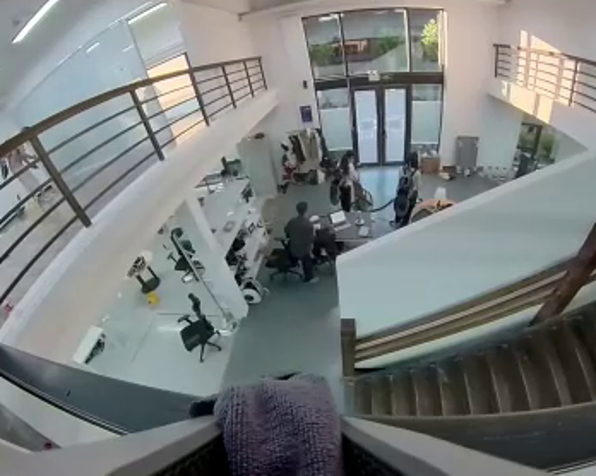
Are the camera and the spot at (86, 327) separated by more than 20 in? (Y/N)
Y.

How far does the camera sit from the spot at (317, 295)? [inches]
171.8 in.

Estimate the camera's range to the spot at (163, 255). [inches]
239.9 in.

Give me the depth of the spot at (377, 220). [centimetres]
560.5 cm.

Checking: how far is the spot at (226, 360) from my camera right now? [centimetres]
369.9 cm.

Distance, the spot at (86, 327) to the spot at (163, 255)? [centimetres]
510.2 cm.

